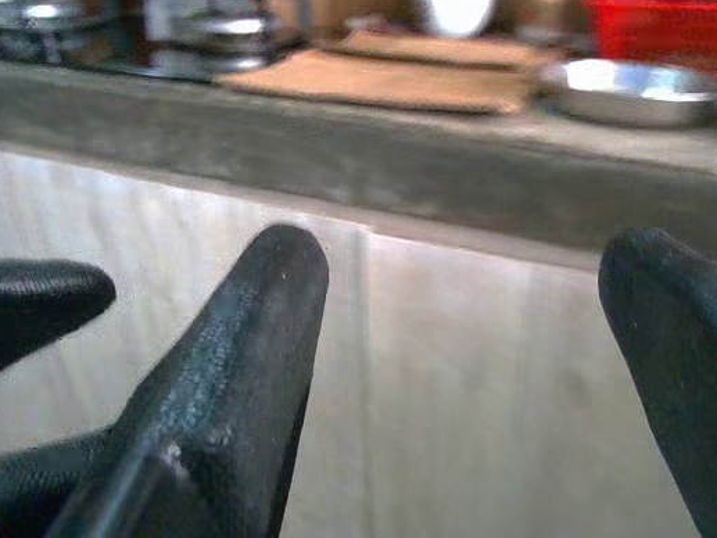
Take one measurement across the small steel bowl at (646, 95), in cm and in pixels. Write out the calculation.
True size ≈ 12.8 cm
Edges: (543, 85), (713, 102)
Apparent size = √((713 - 543)² + (102 - 85)²) = 171 px
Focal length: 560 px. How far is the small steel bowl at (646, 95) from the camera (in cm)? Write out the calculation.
Distance from the camera = focal length · true size / apparent size = 560 · 12.8 / 171 = 41.9 cm
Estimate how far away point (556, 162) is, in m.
0.390
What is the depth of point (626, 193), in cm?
37.9
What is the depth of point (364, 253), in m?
0.480
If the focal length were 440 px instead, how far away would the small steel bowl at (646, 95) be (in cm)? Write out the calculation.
Distance from the camera = focal length · true size / apparent size = 440 · 12.8 / 171 = 32.9 cm
